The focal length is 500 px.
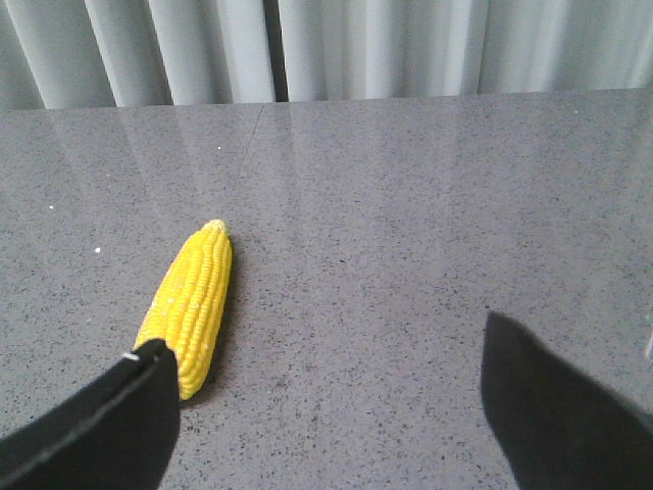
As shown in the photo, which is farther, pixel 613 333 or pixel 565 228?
pixel 565 228

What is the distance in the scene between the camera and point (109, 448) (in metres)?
0.083

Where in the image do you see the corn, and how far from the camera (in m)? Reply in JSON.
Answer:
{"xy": [192, 305], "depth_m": 0.346}

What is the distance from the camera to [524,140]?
60.5 centimetres

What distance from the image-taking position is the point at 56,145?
2.165 feet

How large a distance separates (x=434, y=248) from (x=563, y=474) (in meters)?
0.374

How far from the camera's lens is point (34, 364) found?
36.7cm

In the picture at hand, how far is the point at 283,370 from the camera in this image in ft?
1.159

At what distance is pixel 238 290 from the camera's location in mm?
421

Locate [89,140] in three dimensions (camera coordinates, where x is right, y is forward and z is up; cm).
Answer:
(-30.8, 66.6, 12.2)

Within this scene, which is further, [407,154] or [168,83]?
[168,83]

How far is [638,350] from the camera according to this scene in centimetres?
35.2

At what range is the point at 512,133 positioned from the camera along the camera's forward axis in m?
0.622

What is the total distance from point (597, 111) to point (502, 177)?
222 millimetres

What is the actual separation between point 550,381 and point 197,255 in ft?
1.093

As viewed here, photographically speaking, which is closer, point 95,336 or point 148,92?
point 95,336

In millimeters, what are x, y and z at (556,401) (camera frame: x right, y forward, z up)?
(39, 84, -28)

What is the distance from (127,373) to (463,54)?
27.06 inches
